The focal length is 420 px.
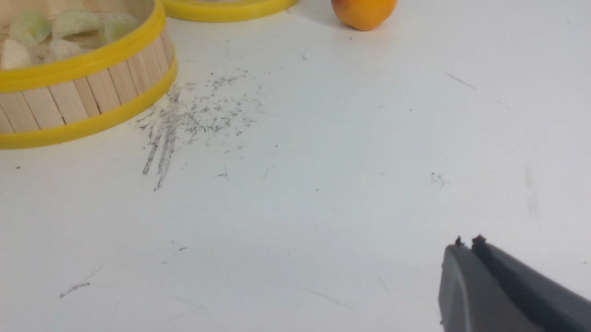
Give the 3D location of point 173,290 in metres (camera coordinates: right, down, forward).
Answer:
(-0.077, 0.069, 0.248)

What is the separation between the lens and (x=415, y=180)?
31.4cm

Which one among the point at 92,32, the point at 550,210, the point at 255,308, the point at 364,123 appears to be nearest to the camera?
the point at 255,308

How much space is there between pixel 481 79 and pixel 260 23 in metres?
0.271

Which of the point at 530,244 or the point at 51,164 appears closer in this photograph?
the point at 530,244

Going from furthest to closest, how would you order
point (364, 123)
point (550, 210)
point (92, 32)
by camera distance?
point (92, 32) > point (364, 123) > point (550, 210)

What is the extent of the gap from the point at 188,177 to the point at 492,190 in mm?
225

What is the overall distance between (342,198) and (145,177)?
151 millimetres

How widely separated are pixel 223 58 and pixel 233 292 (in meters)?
0.294

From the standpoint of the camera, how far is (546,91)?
40.0 cm

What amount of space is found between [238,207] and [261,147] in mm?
68

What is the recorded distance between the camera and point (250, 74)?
433 mm

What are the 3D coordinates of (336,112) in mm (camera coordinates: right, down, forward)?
(30, -56, 380)

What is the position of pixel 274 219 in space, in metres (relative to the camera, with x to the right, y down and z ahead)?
(-0.020, 0.031, 0.288)

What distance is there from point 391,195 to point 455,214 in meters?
0.045

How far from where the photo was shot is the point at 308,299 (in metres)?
0.243

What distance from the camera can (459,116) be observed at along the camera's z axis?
372 mm

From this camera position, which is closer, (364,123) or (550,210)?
(550,210)

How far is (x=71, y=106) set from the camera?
1.098 feet

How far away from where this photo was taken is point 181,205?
29.9 cm

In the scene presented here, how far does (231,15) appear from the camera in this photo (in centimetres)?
52.2

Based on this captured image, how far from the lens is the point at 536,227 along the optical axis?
0.280 metres

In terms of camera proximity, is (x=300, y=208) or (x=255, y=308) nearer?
(x=255, y=308)
